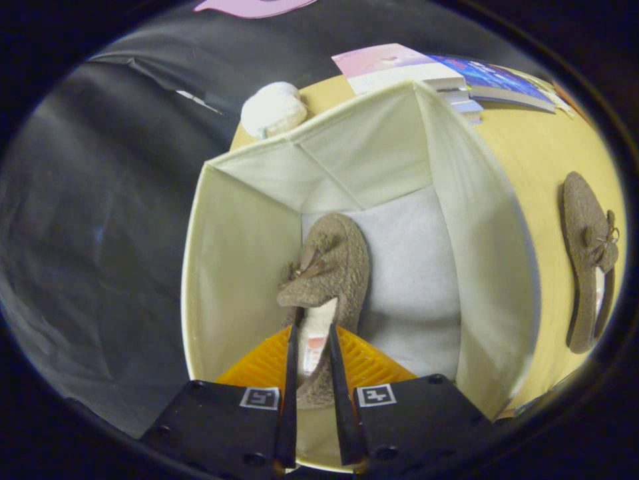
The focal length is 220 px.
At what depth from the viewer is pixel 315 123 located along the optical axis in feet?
0.369

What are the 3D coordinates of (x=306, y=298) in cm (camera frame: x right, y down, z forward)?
(-1.1, 5.7, 18.1)

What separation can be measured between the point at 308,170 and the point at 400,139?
0.078 metres

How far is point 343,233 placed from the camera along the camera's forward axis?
213mm

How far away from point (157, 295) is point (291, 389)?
505 mm

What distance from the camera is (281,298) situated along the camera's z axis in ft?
0.639

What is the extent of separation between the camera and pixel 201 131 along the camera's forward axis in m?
0.538

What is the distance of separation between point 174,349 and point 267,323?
1.440 ft

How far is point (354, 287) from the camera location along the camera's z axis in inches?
7.23

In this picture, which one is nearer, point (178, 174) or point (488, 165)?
point (488, 165)

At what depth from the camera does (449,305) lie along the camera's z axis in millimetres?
188

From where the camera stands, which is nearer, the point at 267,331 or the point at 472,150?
the point at 472,150

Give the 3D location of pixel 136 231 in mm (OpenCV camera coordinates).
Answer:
(-431, -31, 381)

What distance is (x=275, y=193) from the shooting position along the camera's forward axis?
215 mm

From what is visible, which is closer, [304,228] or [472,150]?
[472,150]

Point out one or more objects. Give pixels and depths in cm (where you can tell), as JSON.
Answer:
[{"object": "open storage box", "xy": [241, 233], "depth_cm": 18.0}, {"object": "table", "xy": [521, 153]}]

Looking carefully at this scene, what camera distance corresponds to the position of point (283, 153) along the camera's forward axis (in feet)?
0.459

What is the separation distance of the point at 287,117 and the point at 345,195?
24.1 cm
